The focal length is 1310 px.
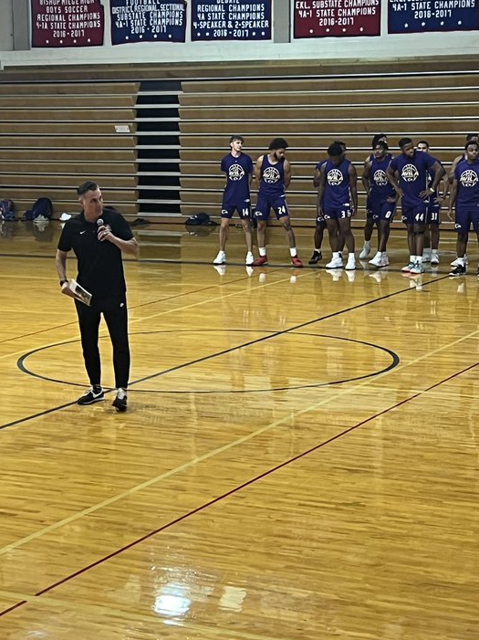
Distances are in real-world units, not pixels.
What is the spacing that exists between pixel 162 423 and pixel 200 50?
54.2 feet

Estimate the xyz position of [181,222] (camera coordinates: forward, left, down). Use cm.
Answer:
(2397, 107, -179)

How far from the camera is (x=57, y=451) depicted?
7.98 m

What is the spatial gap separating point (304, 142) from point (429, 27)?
9.32 feet

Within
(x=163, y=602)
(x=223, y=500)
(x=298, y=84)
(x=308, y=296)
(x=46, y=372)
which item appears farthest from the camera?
(x=298, y=84)

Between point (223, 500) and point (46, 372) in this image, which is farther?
point (46, 372)

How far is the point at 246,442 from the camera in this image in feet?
27.2

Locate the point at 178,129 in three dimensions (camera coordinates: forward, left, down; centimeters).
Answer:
(2409, 113, -351)

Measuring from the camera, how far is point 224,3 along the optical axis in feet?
78.3

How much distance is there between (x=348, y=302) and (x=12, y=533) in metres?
8.37

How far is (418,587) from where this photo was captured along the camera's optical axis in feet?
18.6

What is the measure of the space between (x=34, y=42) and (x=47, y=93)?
4.92 feet

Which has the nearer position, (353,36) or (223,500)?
(223,500)

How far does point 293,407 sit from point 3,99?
17.5 meters

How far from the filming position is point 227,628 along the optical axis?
5204mm

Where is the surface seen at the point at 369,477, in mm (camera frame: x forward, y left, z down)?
(7459, -732, 888)

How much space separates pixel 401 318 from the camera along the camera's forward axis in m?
13.2

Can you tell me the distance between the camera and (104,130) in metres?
24.5

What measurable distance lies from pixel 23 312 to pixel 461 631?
912 cm

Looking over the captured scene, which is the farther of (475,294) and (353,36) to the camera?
(353,36)

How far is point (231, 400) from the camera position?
9.48 m

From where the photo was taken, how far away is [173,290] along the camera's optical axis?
1537 centimetres

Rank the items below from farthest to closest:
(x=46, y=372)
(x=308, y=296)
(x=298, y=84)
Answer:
(x=298, y=84), (x=308, y=296), (x=46, y=372)
